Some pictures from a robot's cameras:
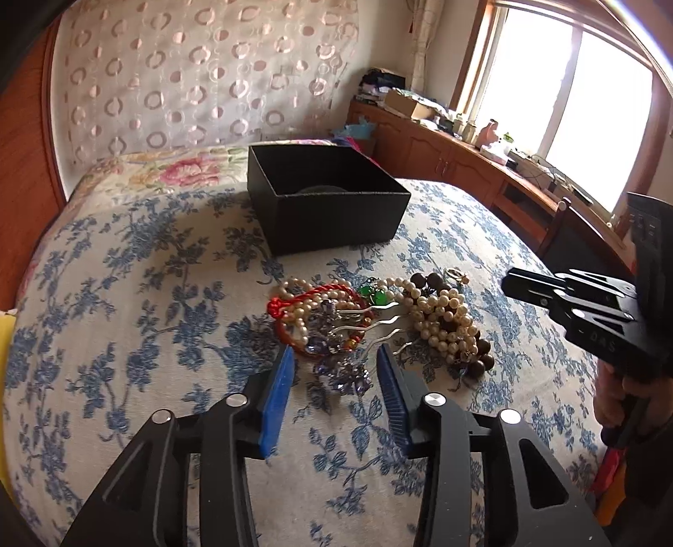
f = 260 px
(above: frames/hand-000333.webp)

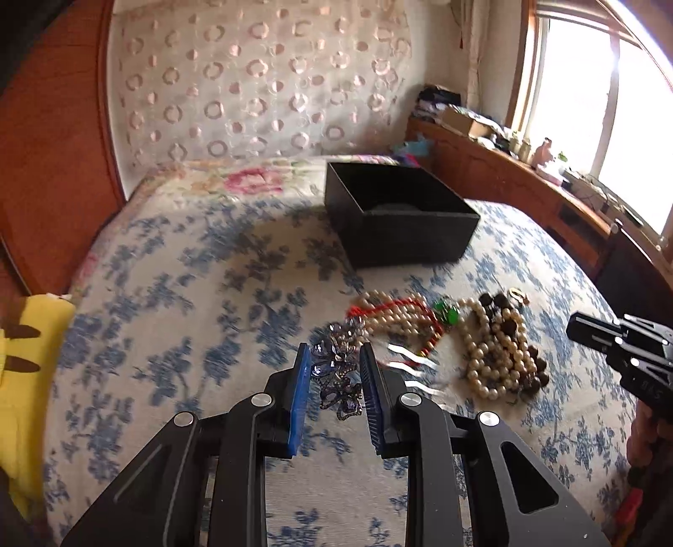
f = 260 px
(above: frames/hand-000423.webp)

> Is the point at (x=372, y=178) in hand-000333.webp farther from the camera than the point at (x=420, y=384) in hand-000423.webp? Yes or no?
yes
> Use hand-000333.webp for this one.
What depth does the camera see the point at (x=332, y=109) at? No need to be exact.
181cm
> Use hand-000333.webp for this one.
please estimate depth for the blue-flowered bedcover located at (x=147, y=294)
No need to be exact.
16cm
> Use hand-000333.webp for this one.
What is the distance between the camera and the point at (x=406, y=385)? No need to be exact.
9cm
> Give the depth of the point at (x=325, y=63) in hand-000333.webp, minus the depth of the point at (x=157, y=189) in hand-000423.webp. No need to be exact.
60cm
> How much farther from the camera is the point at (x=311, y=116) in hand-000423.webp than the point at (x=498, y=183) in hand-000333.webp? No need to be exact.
62cm
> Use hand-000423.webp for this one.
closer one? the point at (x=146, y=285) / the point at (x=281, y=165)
the point at (x=146, y=285)
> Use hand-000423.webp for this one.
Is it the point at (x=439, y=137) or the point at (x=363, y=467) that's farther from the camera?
the point at (x=439, y=137)
